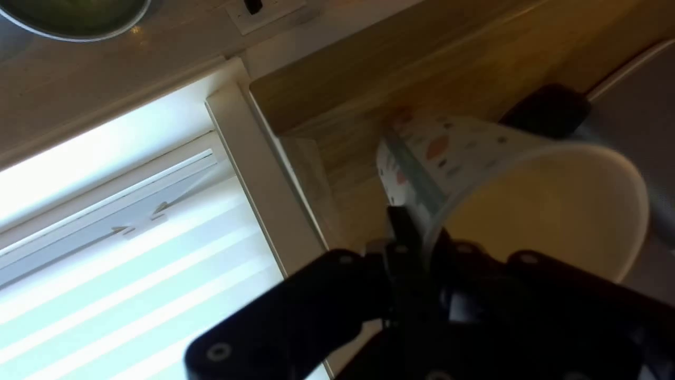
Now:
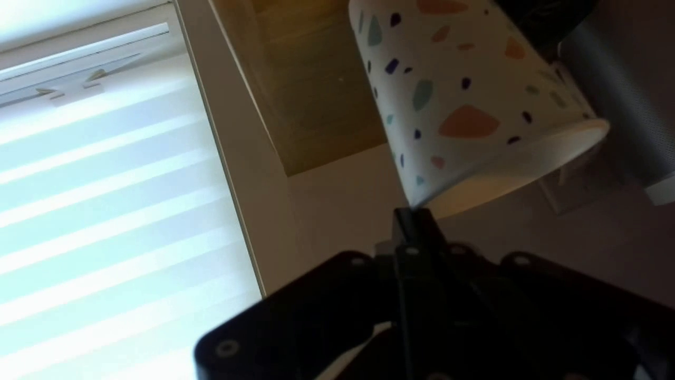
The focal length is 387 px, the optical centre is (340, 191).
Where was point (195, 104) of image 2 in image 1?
[249, 217]
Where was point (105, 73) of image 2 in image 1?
[168, 204]
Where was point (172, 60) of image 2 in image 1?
[224, 183]
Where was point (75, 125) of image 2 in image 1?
[147, 253]
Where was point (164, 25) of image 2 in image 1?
[209, 150]
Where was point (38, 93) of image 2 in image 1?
[112, 231]
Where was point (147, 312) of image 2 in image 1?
out of view
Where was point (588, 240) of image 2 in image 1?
hidden
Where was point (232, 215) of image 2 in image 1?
hidden
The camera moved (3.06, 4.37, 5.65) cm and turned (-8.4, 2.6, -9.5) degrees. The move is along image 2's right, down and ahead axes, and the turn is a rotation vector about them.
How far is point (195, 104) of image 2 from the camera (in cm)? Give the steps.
In image 1: (249, 217)
Lens distortion: small
With the camera's turn undone = (249, 217) rotated by (8.4, -2.6, 9.5) degrees = (232, 143)
Disparity in y = 143 - 104 = 39 px
Pixels from centre = 143 - 191 = -48 px
Depth = (focal length * move down - pixels from centre * move ahead) / disparity = (387 * 4.37 - (-48) * 5.65) / 39 = (1691.19 - (-271.2)) / 39 = 1962.39 / 39 = 50.3 cm
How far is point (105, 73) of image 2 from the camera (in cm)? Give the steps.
In image 1: (168, 204)
Lens distortion: small
With the camera's turn undone = (168, 204) rotated by (8.4, -2.6, 9.5) degrees = (149, 116)
Disparity in x = 149 - 105 = 44 px
Pixels from centre = 149 - 340 = -191 px
Depth = (focal length * move right - pixels from centre * move ahead) / disparity = (387 * 3.06 - (-191) * 5.65) / 44 = (1184.22 - (-1079.15)) / 44 = 2263.37 / 44 = 51.4 cm
